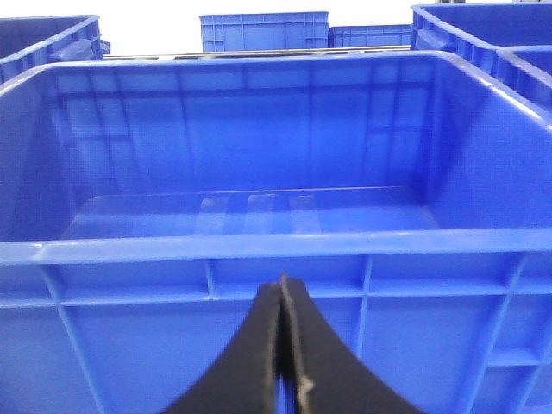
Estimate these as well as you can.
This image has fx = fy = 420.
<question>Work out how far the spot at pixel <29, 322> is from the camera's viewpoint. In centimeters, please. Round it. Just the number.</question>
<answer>20</answer>
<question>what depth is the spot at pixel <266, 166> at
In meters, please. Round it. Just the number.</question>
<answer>0.50</answer>
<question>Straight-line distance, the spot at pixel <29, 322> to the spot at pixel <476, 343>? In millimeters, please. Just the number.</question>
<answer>213</answer>
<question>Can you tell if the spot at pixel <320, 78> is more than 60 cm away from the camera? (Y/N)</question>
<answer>N</answer>
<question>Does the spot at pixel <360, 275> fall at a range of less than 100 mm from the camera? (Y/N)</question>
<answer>N</answer>
